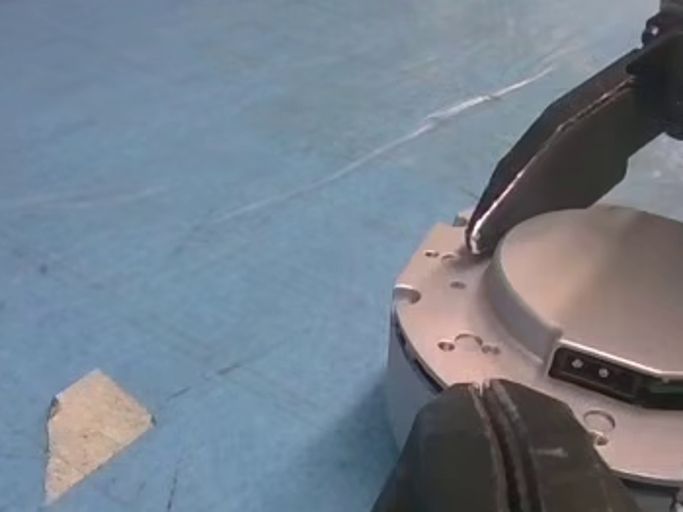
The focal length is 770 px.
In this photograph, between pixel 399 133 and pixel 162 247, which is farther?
pixel 399 133

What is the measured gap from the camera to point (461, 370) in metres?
0.133

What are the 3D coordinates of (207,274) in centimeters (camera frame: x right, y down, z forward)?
(-3.7, 0.6, 22.0)

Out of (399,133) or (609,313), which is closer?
(609,313)

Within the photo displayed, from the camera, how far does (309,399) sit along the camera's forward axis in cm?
17.9

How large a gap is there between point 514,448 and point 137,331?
14.1 cm

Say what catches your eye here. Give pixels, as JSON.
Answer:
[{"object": "housing wall", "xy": [436, 385]}]

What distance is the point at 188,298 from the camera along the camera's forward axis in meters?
0.210

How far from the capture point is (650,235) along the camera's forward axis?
0.526ft

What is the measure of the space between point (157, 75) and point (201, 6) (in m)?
0.096

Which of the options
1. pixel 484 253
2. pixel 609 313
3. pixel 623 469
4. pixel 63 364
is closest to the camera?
pixel 623 469

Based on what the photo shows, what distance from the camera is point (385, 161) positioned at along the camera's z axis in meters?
0.281

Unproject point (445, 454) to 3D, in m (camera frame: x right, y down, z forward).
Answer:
(0.010, 0.019, 0.073)

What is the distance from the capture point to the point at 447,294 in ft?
0.500

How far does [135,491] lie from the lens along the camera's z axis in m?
0.155

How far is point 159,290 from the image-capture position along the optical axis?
8.39 inches

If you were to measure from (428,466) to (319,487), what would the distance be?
9.1 cm

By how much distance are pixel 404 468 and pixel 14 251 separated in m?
0.182
